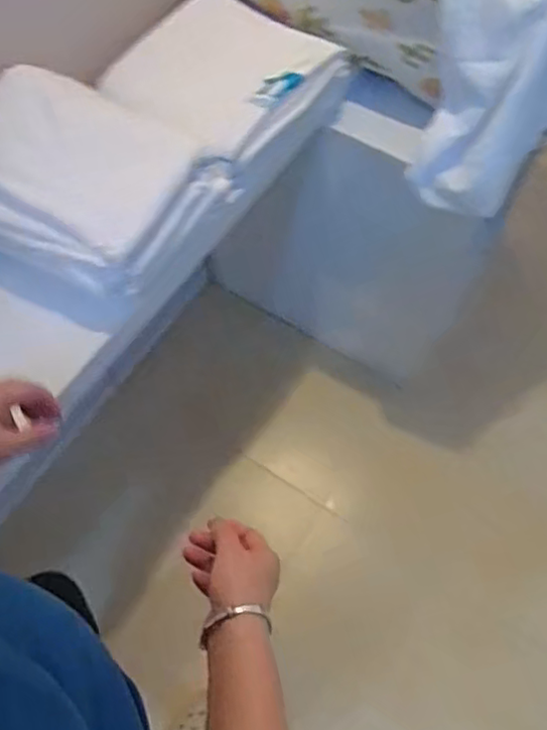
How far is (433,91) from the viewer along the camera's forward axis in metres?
1.007

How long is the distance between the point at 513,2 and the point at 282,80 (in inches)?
13.05

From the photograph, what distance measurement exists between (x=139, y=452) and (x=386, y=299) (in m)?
0.788

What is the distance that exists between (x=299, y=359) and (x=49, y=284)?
39.57 inches

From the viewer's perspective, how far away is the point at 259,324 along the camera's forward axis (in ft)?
5.797

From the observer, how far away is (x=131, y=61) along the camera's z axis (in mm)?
968

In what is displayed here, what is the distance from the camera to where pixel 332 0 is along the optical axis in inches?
40.27

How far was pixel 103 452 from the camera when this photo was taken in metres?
1.774

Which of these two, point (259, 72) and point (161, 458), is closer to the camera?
point (259, 72)

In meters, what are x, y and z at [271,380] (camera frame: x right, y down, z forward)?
(-0.006, 0.044, 1.784)

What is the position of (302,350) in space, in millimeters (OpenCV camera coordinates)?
(80, -40, 1762)

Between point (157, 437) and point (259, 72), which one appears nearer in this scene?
point (259, 72)

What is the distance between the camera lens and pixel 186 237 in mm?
881

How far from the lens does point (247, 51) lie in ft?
3.234

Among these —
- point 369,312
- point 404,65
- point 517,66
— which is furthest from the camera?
point 369,312

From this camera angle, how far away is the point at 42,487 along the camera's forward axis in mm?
1707

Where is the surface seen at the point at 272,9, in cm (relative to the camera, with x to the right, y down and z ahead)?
(-0.2, -60.2, 108.0)

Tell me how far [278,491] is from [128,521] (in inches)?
17.18

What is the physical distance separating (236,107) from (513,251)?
5.224 ft

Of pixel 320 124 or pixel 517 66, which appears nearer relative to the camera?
pixel 517 66

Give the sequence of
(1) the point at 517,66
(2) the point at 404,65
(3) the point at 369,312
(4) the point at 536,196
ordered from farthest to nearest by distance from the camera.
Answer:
(4) the point at 536,196 > (3) the point at 369,312 > (2) the point at 404,65 > (1) the point at 517,66

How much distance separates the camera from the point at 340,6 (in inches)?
40.28
